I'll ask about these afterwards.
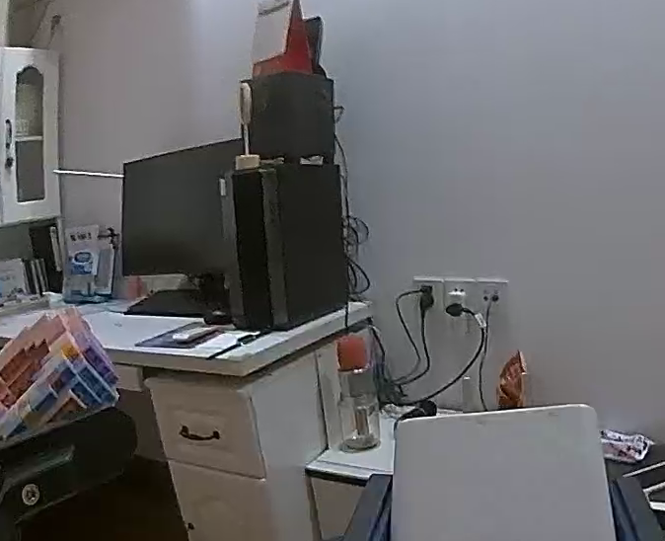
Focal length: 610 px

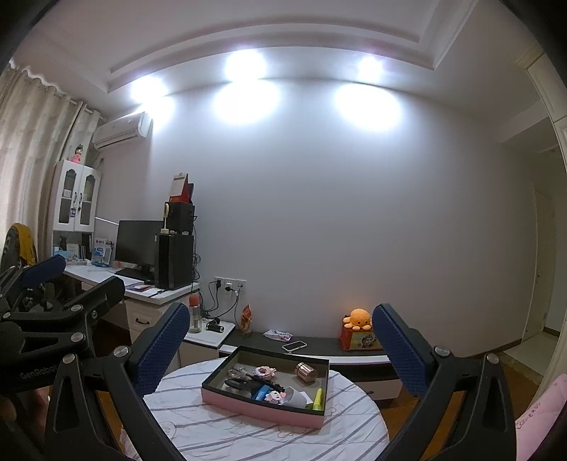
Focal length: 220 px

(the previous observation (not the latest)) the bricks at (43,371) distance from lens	0.16 m
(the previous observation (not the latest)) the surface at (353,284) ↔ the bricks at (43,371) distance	1.46 m
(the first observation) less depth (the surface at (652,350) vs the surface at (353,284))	The surface at (652,350)
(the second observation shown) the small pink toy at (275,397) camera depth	0.41 m
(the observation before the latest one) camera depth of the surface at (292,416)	1.28 m
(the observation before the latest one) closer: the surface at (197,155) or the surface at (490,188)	The surface at (490,188)
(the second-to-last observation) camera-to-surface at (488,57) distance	1.34 m
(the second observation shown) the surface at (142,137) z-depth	1.63 m
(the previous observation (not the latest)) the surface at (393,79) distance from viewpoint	1.48 m
